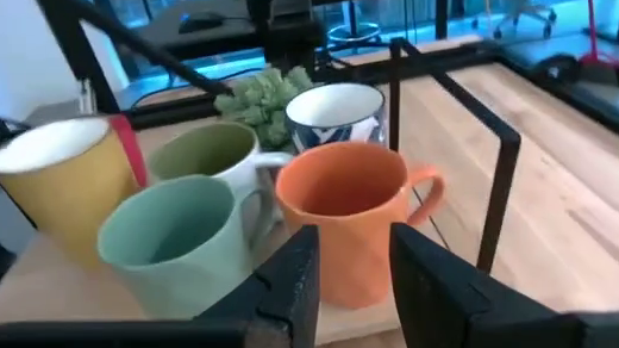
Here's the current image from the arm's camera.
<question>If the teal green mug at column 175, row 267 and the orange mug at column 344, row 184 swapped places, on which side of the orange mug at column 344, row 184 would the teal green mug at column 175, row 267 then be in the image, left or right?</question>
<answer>Right</answer>
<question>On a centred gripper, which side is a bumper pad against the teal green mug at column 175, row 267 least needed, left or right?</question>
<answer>Right</answer>
